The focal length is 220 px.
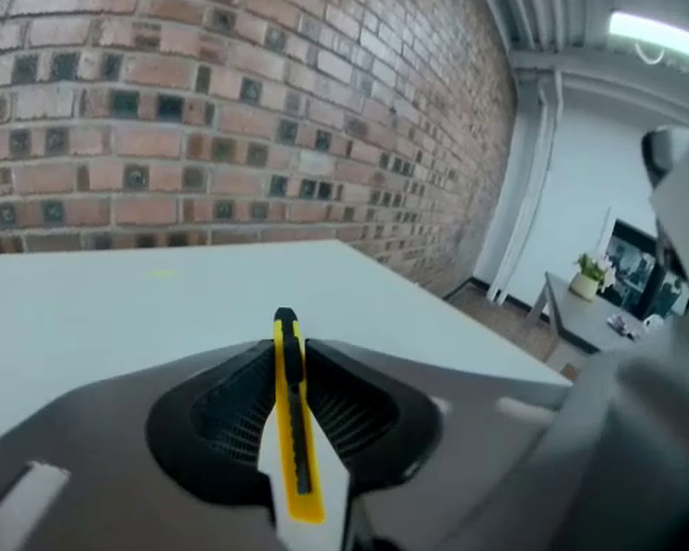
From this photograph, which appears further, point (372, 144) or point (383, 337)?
point (372, 144)

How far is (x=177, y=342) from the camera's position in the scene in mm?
164

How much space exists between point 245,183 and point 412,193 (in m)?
0.684

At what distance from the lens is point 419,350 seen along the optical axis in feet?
0.866

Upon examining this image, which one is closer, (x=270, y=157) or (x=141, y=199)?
(x=141, y=199)

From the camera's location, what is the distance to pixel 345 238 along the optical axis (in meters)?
0.685

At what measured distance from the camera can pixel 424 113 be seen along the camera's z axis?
2.248ft

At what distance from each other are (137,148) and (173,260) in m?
0.201

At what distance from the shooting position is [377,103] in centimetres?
51.4

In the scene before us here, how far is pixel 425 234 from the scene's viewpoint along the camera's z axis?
1118mm

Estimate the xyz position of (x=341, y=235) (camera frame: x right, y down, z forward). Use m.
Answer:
(-0.007, -0.120, 0.662)

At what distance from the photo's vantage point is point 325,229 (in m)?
0.603

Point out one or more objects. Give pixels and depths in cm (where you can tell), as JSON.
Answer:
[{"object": "yellow-and-black utility knife", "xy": [290, 428]}, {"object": "white table", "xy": [96, 303], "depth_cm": 14.4}]

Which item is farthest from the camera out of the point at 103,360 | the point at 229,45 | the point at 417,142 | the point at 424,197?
the point at 424,197

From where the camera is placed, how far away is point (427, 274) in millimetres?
1420

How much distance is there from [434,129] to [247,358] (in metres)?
1.017

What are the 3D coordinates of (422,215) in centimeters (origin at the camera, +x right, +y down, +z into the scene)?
(37.0, -26.8, 100.2)

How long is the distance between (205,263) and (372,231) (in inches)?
23.00
